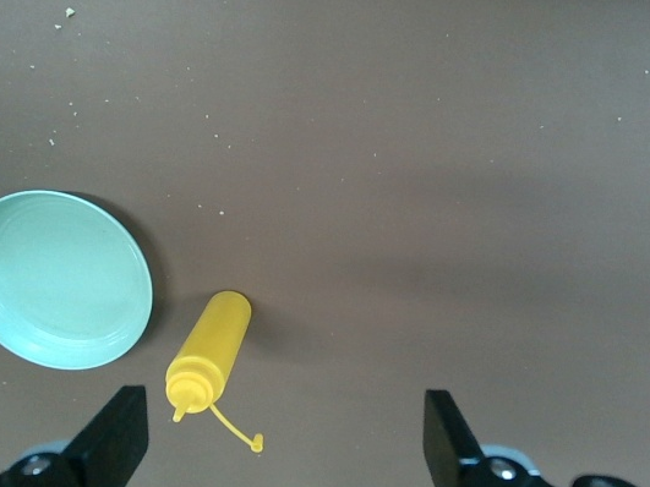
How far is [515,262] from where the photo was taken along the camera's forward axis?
0.488 m

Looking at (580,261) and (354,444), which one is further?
(354,444)

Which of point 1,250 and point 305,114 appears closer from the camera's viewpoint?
point 305,114

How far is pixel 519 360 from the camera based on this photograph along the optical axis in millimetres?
525

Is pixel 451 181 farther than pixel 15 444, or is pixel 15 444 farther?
pixel 15 444

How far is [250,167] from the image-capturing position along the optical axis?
0.462 meters

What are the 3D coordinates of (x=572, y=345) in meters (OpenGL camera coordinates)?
(0.269, -0.111, -0.518)

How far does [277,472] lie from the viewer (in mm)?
583

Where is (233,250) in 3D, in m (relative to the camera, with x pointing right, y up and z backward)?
(-0.095, -0.007, -0.491)

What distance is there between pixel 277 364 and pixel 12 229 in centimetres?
31.1

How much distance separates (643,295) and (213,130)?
1.552 ft

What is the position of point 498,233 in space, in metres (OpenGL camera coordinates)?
(0.175, 0.011, -0.478)

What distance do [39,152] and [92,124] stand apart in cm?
6.4

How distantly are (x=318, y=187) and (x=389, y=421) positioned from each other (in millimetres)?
287

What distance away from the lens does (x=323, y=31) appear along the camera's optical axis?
1.380 feet

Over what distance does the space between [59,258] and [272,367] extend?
0.839 ft

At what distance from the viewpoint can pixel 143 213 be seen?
1.575ft

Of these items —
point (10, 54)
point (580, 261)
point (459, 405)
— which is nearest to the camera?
point (10, 54)

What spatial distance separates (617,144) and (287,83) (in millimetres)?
320

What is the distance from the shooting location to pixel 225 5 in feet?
1.362

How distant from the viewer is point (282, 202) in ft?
1.550

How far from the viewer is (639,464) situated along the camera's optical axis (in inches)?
22.31

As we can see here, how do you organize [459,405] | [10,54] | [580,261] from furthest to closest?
1. [459,405]
2. [580,261]
3. [10,54]
